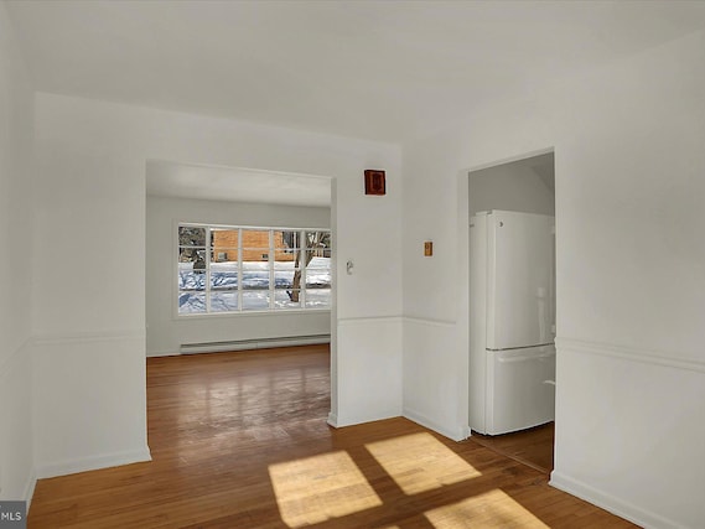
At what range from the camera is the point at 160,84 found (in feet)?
9.43

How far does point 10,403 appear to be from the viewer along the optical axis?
2.23 metres

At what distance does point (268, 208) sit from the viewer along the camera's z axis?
8188mm

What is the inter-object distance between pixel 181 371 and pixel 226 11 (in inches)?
204

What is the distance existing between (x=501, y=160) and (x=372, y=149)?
4.16ft

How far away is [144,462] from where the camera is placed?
3220mm

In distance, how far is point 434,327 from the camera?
3.99 meters

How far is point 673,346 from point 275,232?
6754 millimetres

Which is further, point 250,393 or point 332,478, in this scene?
point 250,393

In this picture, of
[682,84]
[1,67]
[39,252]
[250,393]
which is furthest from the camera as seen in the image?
[250,393]

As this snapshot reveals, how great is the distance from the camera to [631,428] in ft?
8.49

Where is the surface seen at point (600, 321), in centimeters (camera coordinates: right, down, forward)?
(144, 33, 275)

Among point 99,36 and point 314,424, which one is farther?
point 314,424

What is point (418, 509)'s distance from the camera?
8.66 feet

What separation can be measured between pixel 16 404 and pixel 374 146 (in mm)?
3264

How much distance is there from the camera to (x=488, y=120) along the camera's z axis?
3.46 m

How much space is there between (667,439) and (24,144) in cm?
381

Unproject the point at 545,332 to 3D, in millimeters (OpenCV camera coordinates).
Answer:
(1657, 585, 4051)

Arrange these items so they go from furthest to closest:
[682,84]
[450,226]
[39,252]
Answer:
[450,226], [39,252], [682,84]

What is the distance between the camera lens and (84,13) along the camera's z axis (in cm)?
207

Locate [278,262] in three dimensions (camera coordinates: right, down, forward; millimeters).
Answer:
(-1361, -45, 8435)

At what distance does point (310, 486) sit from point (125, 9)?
109 inches

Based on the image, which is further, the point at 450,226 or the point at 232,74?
the point at 450,226
